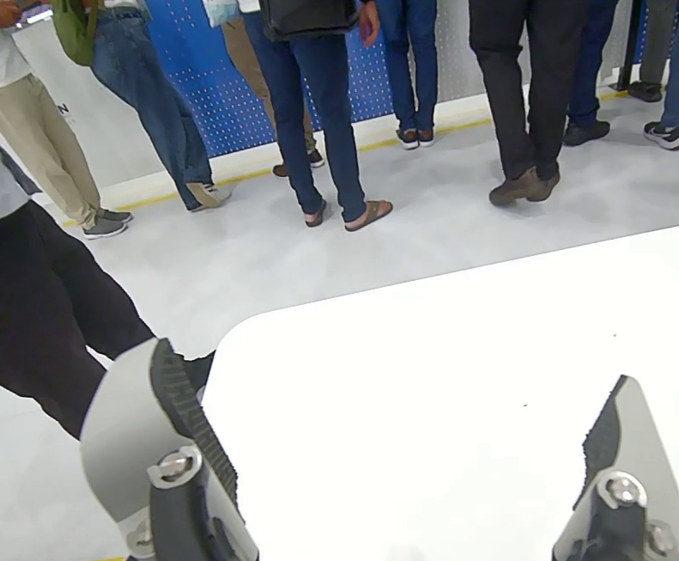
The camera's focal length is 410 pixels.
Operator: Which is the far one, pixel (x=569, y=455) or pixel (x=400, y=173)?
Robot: pixel (x=400, y=173)
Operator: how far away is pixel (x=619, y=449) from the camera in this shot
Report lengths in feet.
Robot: 0.3
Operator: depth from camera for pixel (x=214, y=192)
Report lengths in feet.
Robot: 8.8
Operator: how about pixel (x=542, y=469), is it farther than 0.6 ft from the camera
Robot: Yes
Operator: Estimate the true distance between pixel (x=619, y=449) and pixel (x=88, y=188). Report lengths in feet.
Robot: 10.2
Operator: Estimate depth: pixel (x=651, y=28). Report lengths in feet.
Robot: 7.1
